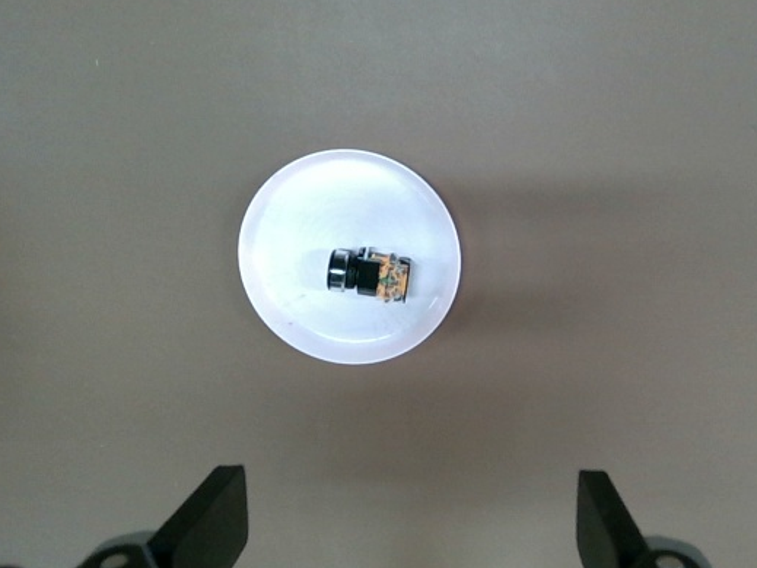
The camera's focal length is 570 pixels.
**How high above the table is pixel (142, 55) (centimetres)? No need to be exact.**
Its height is 0 cm.

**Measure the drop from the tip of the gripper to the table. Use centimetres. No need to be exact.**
I'd estimate 33 cm.

